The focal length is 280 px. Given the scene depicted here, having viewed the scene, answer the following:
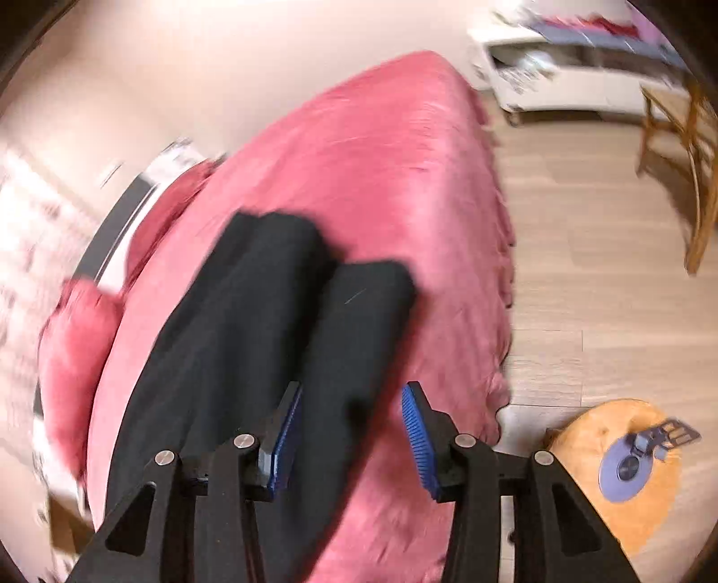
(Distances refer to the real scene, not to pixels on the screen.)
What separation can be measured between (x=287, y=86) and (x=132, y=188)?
51.79 inches

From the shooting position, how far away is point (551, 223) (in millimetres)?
570

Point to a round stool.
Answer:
[584, 449]

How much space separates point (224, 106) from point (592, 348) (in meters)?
2.166

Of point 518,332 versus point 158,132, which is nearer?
point 518,332

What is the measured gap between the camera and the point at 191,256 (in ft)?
1.522

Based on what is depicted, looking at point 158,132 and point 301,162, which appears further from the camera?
point 158,132

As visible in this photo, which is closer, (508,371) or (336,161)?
(336,161)

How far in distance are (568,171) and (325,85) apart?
4.085ft

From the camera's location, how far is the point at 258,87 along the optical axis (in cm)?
116.3

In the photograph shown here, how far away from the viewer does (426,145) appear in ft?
0.879

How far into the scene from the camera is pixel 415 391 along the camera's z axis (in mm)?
104

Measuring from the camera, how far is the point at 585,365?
0.394 metres

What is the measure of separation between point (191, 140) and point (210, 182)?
1389 mm

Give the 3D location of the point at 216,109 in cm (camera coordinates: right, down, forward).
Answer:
(-95.2, -137.7, 133.7)

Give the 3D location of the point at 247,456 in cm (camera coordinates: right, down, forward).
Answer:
(-3.2, 4.3, 6.9)

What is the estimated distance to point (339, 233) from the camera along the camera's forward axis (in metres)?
0.250

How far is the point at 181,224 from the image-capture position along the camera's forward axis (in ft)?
2.650
